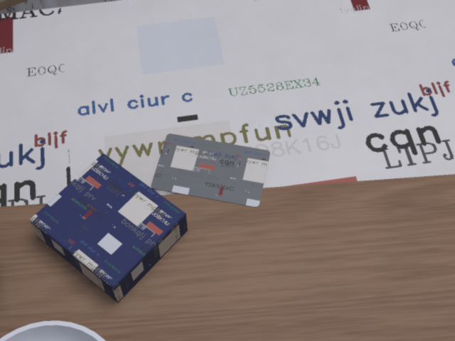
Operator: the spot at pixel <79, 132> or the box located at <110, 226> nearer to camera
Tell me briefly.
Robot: I'd say the box located at <110, 226>.
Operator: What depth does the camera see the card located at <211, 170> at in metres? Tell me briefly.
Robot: Approximately 0.575 m.
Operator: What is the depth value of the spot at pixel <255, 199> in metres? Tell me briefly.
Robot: It's roughly 0.560 m from the lens.
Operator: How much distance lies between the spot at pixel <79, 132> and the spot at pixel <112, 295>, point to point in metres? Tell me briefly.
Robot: That's roughly 0.154 m.
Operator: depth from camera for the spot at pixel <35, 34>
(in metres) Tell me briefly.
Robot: About 0.657 m.
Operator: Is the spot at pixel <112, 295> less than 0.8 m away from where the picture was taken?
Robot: Yep.
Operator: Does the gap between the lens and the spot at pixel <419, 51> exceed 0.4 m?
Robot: Yep.
